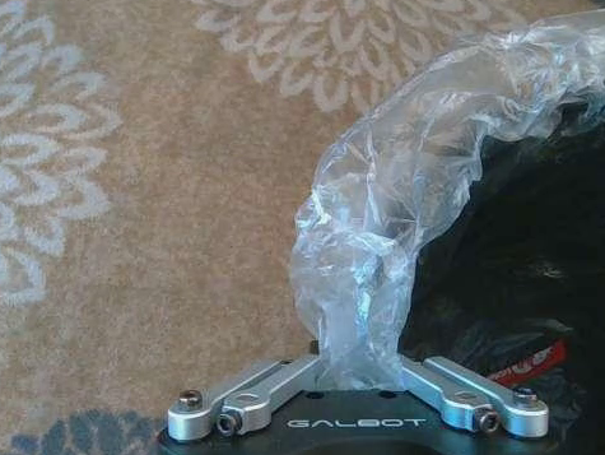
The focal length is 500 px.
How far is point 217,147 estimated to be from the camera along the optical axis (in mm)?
542

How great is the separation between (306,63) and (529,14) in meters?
0.334

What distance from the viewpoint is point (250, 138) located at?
55.1 cm

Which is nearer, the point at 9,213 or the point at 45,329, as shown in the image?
the point at 45,329

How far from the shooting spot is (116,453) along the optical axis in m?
0.416

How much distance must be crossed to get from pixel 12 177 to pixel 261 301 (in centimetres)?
27.8

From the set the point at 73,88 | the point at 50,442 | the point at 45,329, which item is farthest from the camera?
the point at 73,88

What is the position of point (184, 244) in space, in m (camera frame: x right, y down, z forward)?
(-0.116, 0.016, 0.495)

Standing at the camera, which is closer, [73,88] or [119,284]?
[119,284]

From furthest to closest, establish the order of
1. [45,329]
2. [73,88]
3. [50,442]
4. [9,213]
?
[73,88] → [9,213] → [45,329] → [50,442]

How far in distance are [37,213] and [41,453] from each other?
0.716 ft

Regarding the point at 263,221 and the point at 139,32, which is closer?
the point at 263,221

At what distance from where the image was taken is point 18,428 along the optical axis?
16.36 inches

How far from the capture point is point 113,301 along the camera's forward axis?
1.527ft

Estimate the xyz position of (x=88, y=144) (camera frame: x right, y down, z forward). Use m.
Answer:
(-0.222, -0.086, 0.526)

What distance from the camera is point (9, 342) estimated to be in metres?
0.441

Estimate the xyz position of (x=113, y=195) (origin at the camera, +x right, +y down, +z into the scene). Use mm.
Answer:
(-189, -32, 507)

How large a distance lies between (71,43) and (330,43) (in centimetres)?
30.0

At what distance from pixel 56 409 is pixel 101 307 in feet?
0.301

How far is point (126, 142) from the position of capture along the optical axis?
0.532 meters

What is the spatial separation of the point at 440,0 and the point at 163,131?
41.1 cm

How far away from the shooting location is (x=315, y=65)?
601 millimetres

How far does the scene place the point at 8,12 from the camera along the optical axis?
1.907 feet
